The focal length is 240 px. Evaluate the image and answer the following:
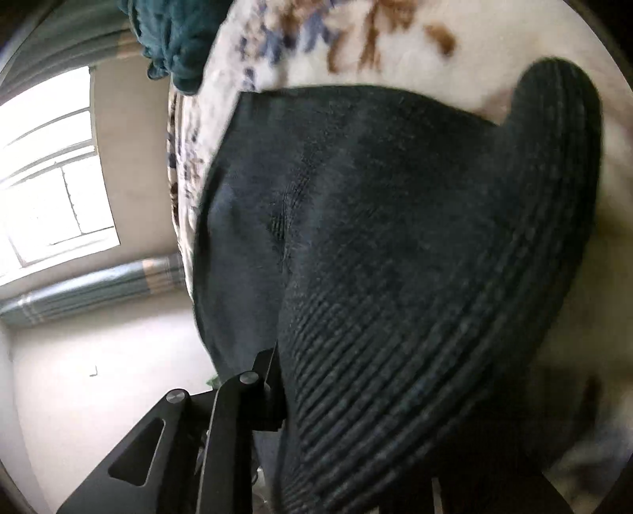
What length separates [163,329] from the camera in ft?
6.332

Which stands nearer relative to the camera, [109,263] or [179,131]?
[179,131]

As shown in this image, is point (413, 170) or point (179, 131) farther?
point (179, 131)

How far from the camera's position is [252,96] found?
0.138 m

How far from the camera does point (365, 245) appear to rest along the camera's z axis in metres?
0.070

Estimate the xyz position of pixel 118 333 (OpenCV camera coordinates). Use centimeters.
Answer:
(-184.7, 60.9, 167.0)

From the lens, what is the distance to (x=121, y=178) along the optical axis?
121.9cm

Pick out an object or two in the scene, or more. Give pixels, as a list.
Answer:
- black knit garment (396, 237)
- floral blanket (396, 44)

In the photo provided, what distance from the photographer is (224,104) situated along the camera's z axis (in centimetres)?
22.3

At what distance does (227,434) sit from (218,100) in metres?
0.335

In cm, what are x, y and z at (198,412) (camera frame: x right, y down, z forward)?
(-4.6, 5.6, 7.4)

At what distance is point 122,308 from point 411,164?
102.21 inches

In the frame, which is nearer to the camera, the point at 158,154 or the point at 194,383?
the point at 158,154

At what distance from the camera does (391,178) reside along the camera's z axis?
2.62 inches

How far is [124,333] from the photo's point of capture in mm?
1703

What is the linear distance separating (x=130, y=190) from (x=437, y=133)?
196.0cm

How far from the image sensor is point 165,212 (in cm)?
164.9

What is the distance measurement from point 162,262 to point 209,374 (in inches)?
43.22
